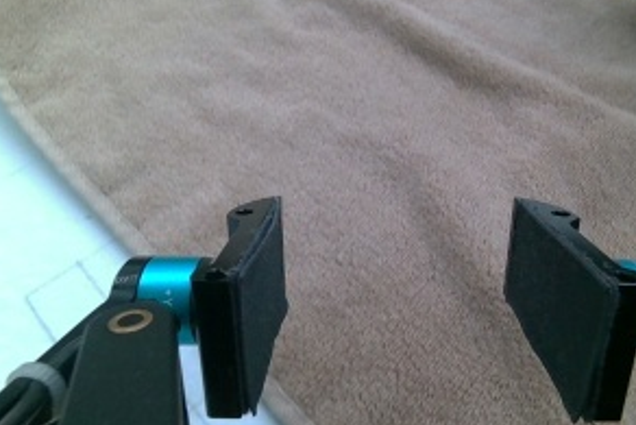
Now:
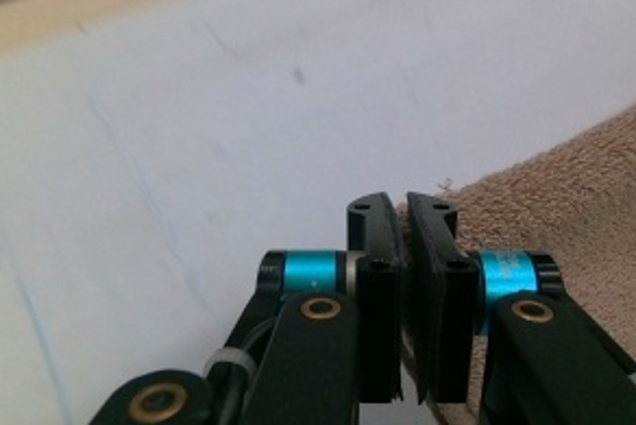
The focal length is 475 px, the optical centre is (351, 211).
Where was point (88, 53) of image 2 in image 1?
out of view
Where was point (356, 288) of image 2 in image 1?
on the gripper
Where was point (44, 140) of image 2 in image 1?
out of view
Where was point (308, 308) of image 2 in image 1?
on the gripper
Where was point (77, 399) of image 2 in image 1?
out of view
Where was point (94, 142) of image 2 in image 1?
out of view
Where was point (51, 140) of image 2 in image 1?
out of view
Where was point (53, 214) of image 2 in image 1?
out of view
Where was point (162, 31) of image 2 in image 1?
out of view
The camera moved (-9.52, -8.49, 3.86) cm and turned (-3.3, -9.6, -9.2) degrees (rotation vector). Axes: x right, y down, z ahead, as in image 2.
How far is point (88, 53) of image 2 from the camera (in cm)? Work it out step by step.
Match in image 1: out of view, so can't triangulate
Depth ≈ 24.3 cm
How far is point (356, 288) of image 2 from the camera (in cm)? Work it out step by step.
Match in image 1: it moves with the camera, so can't triangulate
Depth ≈ 8.3 cm
